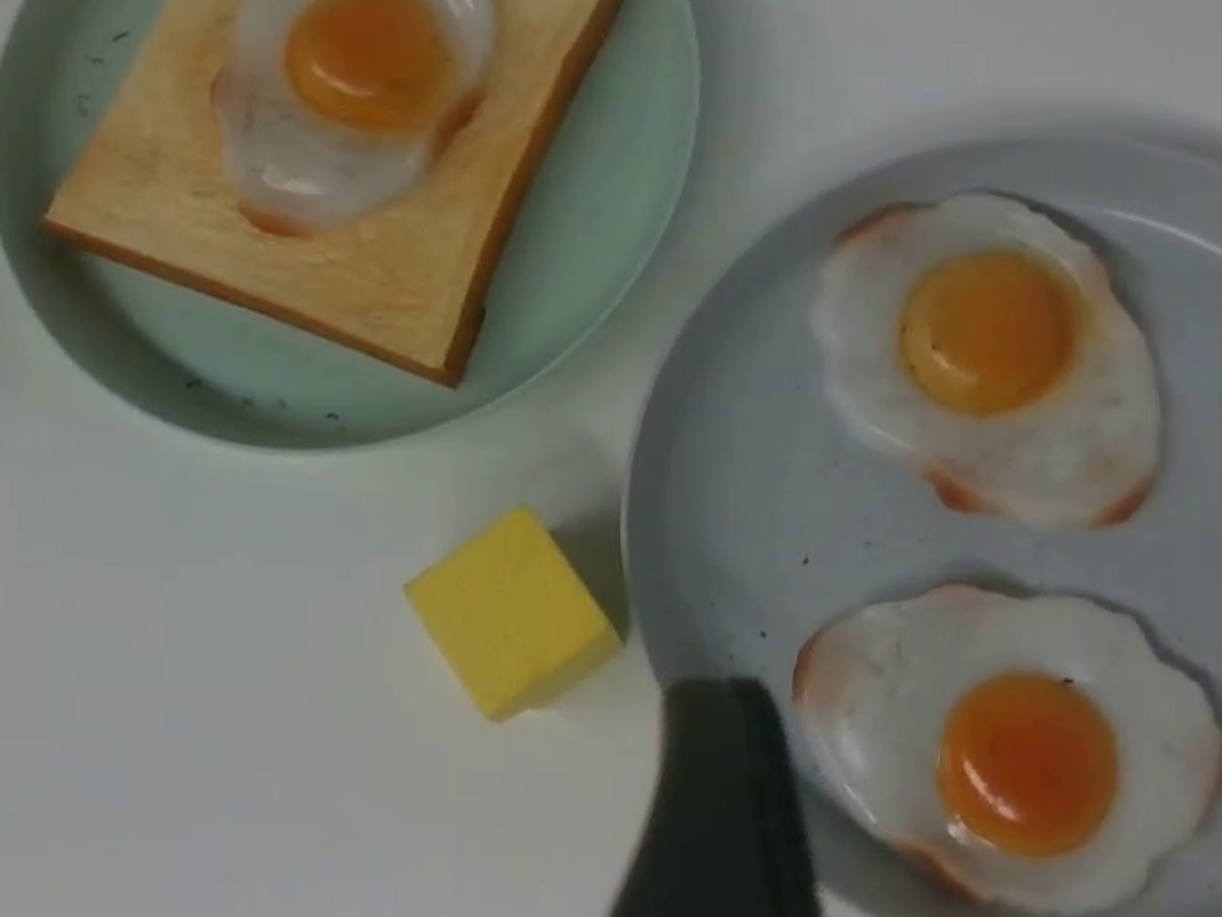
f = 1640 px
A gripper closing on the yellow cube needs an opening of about 1.3 inches.
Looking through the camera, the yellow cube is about 14.3 inches away.
